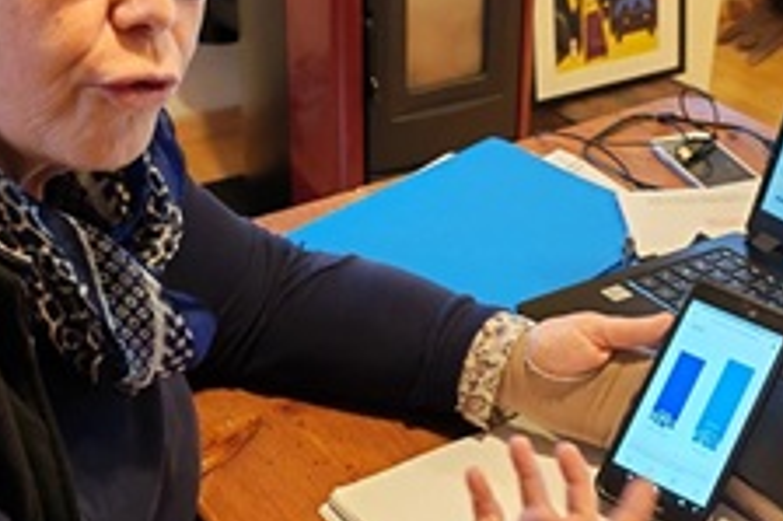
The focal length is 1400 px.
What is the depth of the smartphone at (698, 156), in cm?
138.1
